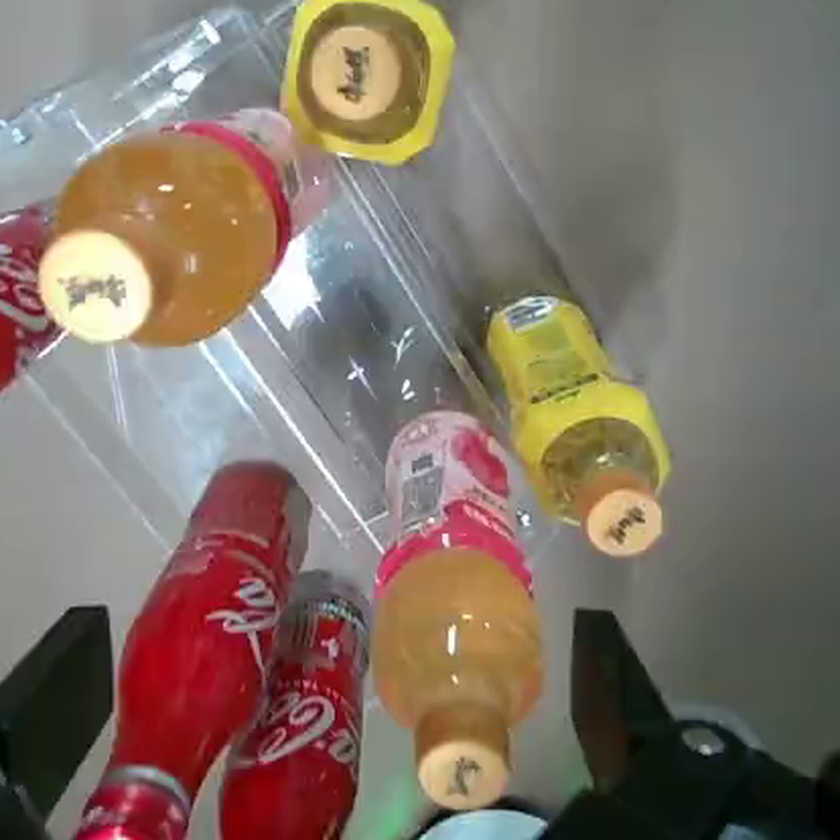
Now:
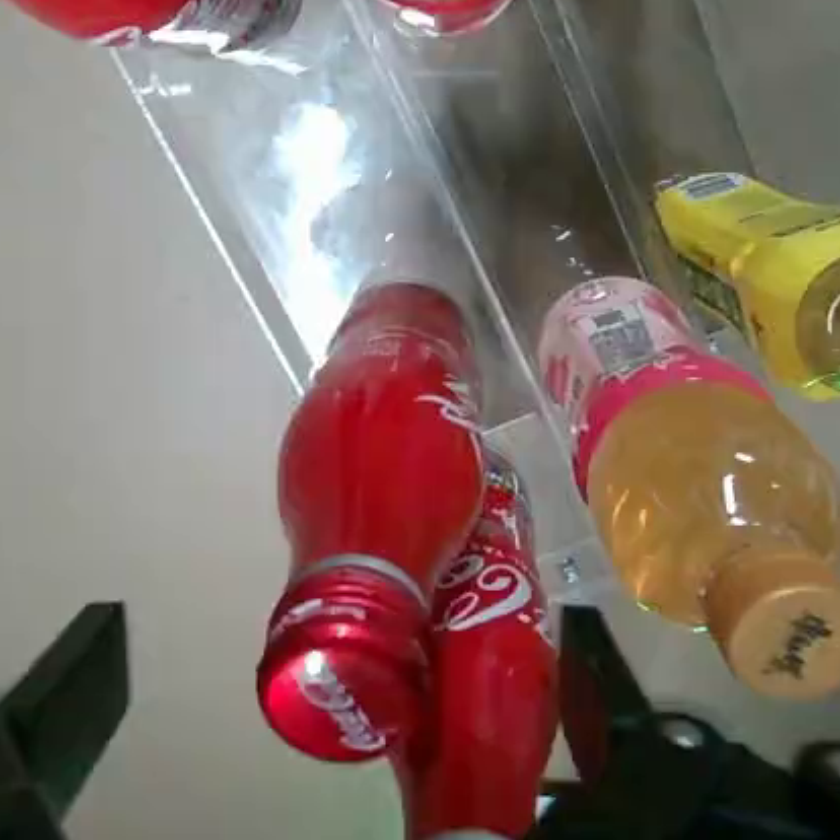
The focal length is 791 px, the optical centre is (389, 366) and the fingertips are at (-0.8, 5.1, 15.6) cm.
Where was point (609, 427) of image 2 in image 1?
[390, 582]
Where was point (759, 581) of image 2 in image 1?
[438, 732]
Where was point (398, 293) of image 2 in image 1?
[233, 484]
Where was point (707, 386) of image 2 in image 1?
[454, 554]
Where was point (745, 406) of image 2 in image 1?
[479, 570]
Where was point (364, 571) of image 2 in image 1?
[140, 782]
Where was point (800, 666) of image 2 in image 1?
[468, 788]
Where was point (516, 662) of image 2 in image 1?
[307, 783]
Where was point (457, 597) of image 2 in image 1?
[270, 734]
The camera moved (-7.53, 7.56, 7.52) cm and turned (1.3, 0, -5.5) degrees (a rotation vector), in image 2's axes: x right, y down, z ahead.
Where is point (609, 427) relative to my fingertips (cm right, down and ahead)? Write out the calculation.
Match in image 1: (390, 582)
Lens distortion: small
With the camera's turn undone = (390, 582) rotated by (-1.3, 0, 5.5) degrees = (368, 600)
Parallax in x = 368 - 609 = -241 px
Pixels from centre = 368 - 389 = -21 px
Depth = (focal length * move right - pixels from centre * move ahead) / parallax = (791 * (-7.53) - (-21) * 7.52) / (-241) = (-5956.23 - (-157.92)) / (-241) = -5798.31 / (-241) = 24.1 cm
Right of the camera = (x - centre x) * depth / focal length = (609 - 389) * 24.1 / 791 = 6.7 cm
Down from the camera = (y - centre y) * depth / focal length = (427 - 366) * 24.1 / 791 = 1.9 cm
Offset = (right, down, depth) - fingertips = (6.7, 1.9, 24.1) - (-0.8, 5.1, 15.6) = (7.5, -3.2, 8.5) cm
If I closed now, would that point be between the fingertips? no
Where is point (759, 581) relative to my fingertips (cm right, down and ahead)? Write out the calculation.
Match in image 1: (438, 732)
Lens distortion: small
With the camera's turn undone = (438, 732) rotated by (-1.3, 0, 5.5) degrees = (402, 757)
Parallax in x = 402 - 759 = -357 px
Pixels from centre = 402 - 389 = 13 px
Depth = (focal length * move right - pixels from centre * move ahead) / parallax = (791 * (-7.53) - 13 * 7.52) / (-357) = (-5956.23 - 97.76) / (-357) = -6053.99 / (-357) = 17.0 cm
Right of the camera: about 8.1 cm
Down from the camera: about 4.7 cm
Offset = (right, down, depth) - fingertips = (8.1, 4.7, 17.0) - (-0.8, 5.1, 15.6) = (8.9, -0.4, 1.4) cm
If I closed now, would that point be between the fingertips? no
